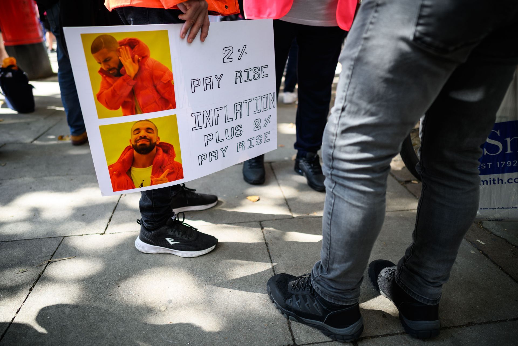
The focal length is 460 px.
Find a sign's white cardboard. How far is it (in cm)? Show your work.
Pixel: (176, 103)
Endpoints: (81, 108), (274, 89)
Size in pixels = sqrt((274 - 81)^2 + (108 - 89)^2) = 194 px
Physical size ≈ 64.1 cm
Depth = focal length * physical size / size in pixels = 460 * 64.1 / 194 = 152.0 cm
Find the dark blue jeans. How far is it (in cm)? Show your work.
Pixel: (159, 196)
Endpoints: (145, 7), (158, 227)
Size in pixels = sqrt((158 - 145)^2 + (227 - 7)^2) = 220 px
Physical size ≈ 80.4 cm
Depth = focal length * physical size / size in pixels = 460 * 80.4 / 220 = 168.1 cm
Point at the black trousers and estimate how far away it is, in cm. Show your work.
Pixel: (310, 75)
Endpoints: (306, 25), (313, 152)
Size in pixels = sqrt((313 - 306)^2 + (152 - 25)^2) = 127 px
Physical size ≈ 61.3 cm
Depth = focal length * physical size / size in pixels = 460 * 61.3 / 127 = 222.0 cm
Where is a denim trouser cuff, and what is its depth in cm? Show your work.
Pixel: (332, 297)
Endpoints: (311, 285), (355, 303)
Size in pixels = sqrt((355 - 311)^2 + (303 - 285)^2) = 48 px
Physical size ≈ 13.9 cm
Depth = focal length * physical size / size in pixels = 460 * 13.9 / 48 = 133.2 cm
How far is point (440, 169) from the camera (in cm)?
126.2
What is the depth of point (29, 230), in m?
1.903
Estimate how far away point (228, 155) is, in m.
1.711
